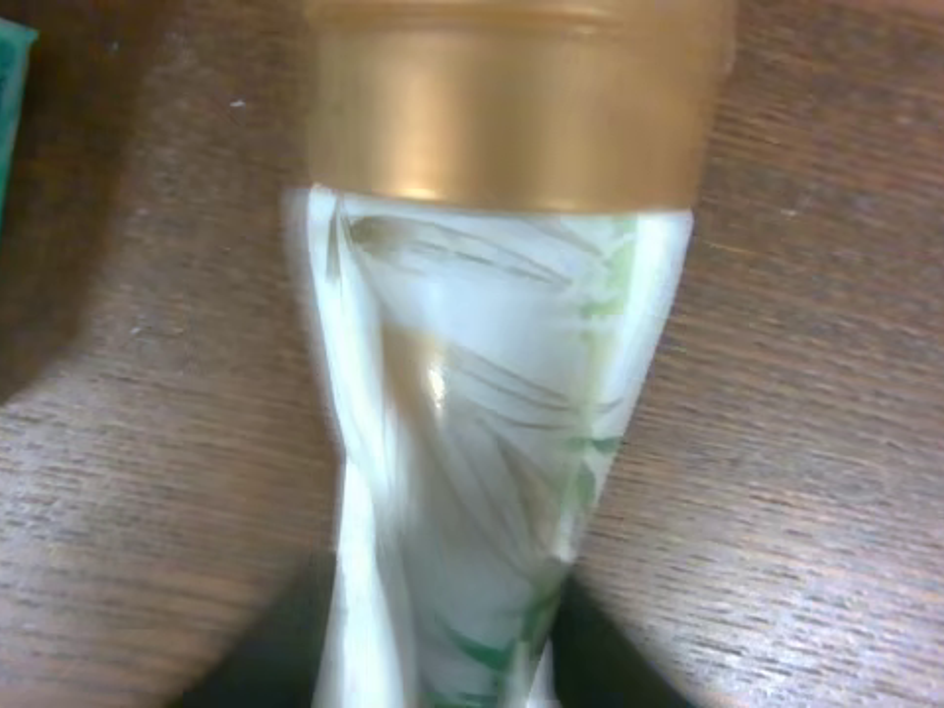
Query: Distance and direction, both horizontal and vertical, from the gripper's aim to the gold cap seen at [502, 105]?
[A] right by 1.1 cm; up by 6.5 cm
[B] right by 1.1 cm; down by 6.5 cm
Result: A
Query: Quick check: fingertips to the gold cap seen at [502, 105], along the approach axis, how far?
[A] 8.5 cm
[B] 5.3 cm
[C] 3.3 cm
Result: C
